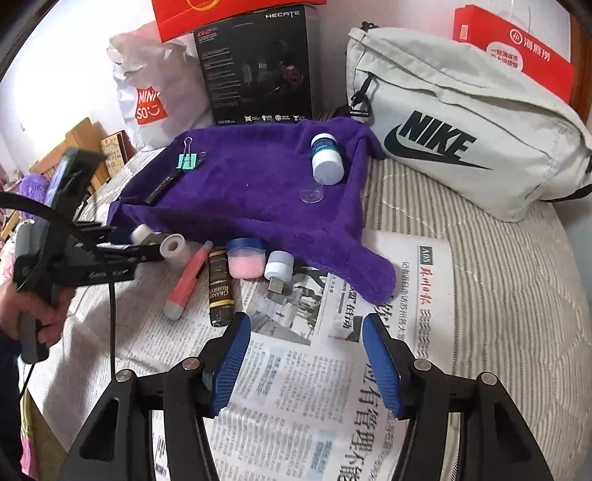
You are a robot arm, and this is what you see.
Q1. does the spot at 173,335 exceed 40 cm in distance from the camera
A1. no

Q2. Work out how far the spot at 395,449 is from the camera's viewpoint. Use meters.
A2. 0.102

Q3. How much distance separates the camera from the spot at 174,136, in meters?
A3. 0.430

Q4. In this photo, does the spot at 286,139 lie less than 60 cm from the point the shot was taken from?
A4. yes

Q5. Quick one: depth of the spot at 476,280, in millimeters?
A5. 183

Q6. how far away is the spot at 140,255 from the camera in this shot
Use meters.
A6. 0.201

